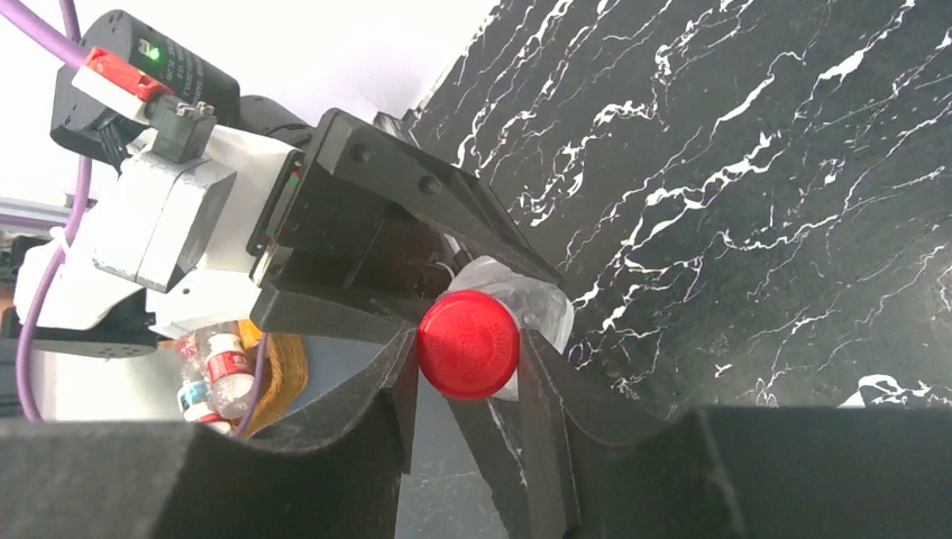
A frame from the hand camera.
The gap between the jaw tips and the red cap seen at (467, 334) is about 10 mm.
